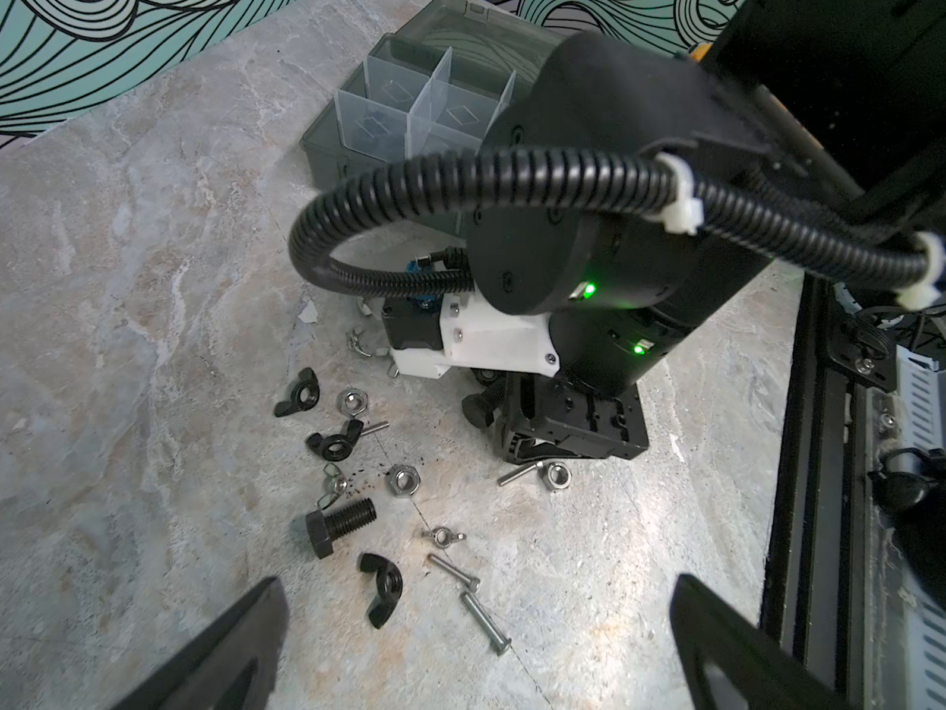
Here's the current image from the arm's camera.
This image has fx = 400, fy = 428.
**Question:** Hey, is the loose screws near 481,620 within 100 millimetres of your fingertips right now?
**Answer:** no

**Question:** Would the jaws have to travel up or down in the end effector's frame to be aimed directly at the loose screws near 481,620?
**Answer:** down

